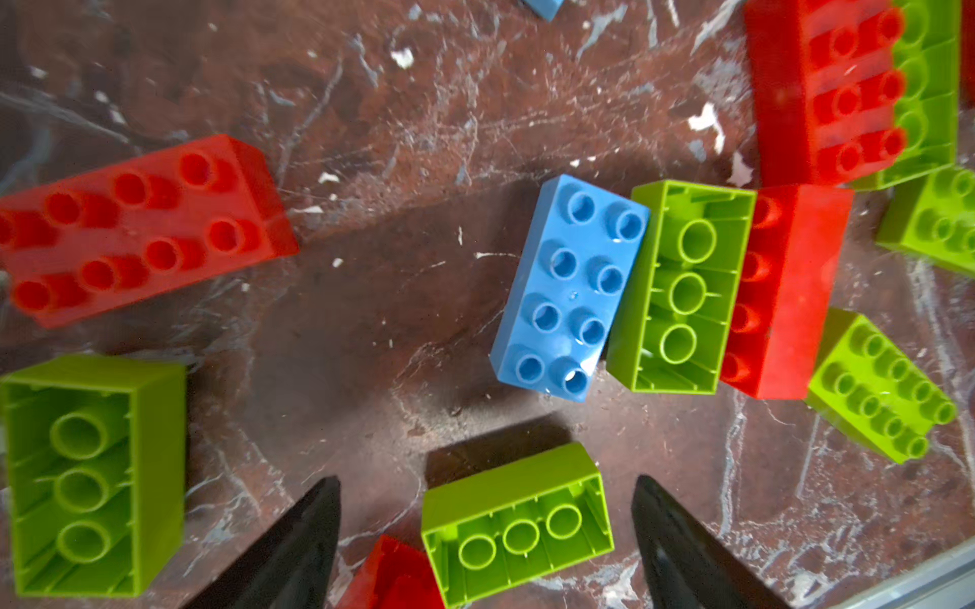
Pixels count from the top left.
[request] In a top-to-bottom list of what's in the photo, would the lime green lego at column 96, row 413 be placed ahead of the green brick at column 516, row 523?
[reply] yes
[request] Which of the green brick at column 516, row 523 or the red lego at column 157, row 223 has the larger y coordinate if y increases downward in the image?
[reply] the green brick
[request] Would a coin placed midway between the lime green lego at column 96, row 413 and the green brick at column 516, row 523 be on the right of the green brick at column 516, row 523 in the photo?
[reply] no
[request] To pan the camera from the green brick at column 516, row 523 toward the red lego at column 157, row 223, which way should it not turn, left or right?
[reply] right
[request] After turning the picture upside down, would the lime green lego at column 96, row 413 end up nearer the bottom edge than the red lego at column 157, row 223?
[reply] no
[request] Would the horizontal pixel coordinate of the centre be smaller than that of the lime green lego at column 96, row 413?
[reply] no
